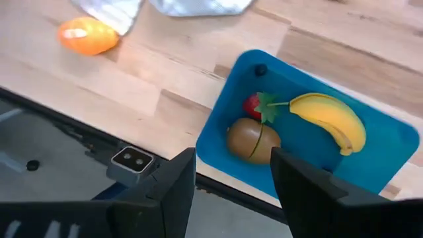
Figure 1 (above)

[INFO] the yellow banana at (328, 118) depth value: 232 mm
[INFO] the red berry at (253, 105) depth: 247 mm
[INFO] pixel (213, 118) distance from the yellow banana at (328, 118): 125 mm
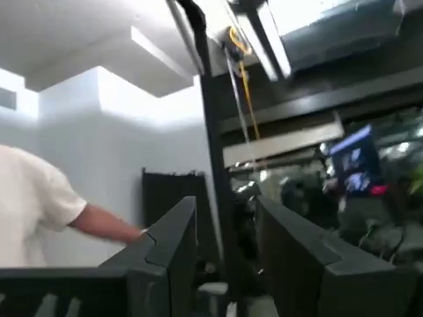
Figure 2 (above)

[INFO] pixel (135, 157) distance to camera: 3341 mm
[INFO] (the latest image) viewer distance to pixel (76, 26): 2372 mm
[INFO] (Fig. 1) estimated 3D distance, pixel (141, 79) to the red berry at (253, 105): 154 mm
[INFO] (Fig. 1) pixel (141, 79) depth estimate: 288 mm
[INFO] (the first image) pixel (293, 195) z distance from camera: 81 mm
